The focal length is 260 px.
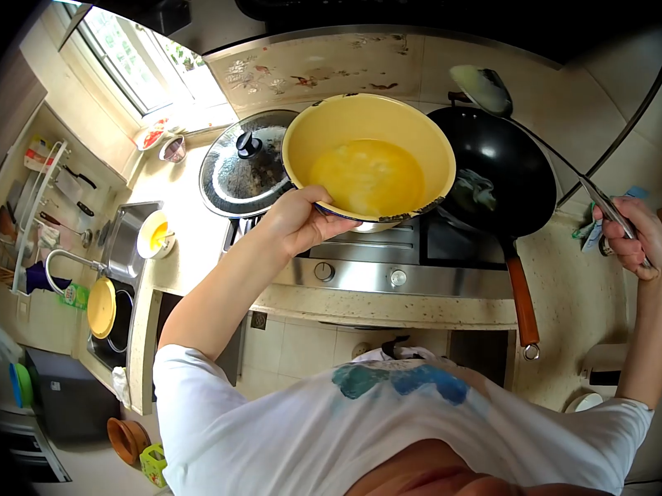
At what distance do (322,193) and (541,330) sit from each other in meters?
0.598

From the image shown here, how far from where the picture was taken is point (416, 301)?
20.90 inches

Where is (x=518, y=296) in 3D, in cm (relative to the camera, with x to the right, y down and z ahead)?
(28.4, 7.2, 30.5)

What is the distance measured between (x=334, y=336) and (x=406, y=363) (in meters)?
1.029

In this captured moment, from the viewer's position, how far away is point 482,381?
0.822ft

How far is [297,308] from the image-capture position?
56.9 centimetres

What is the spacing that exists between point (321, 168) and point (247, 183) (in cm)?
16.9

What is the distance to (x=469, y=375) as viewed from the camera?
27.2 centimetres

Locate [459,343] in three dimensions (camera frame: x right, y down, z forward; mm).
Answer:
(604, 453, 1036)

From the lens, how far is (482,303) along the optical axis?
495 millimetres

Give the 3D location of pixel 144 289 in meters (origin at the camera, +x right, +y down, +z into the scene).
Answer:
(-0.626, 0.133, 0.677)

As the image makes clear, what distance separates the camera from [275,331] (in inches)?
54.95

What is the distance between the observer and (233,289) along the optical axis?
0.868ft

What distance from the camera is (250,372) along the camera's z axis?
1.342 meters

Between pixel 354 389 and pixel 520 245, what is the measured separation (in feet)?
1.832

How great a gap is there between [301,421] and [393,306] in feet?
1.228

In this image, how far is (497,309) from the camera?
1.589 feet
